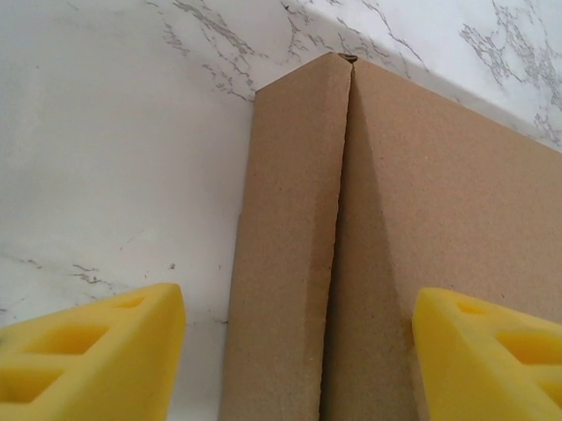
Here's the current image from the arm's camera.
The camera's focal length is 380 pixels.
If you covered the left half of this photo with your hand, would most of the box seen at (457, 203) still be visible?
Answer: Yes.
Moving the box seen at (457, 203) the greatest distance sideways to touch a side border, which border, left or right, would it touch?
Answer: Left.
